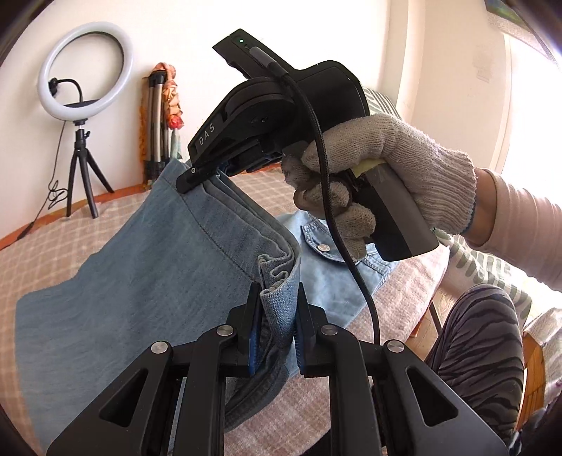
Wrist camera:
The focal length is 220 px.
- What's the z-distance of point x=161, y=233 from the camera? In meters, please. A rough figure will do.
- 0.21 meters, roughly.
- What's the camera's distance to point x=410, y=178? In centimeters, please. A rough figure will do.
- It's about 12 centimeters away.
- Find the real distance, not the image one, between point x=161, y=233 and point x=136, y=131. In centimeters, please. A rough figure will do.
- Looks like 42 centimeters.
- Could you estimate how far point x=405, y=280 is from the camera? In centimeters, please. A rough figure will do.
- Its depth is about 33 centimeters.
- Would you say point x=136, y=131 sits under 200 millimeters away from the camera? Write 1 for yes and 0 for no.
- 0
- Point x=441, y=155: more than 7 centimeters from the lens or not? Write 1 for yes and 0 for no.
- 1
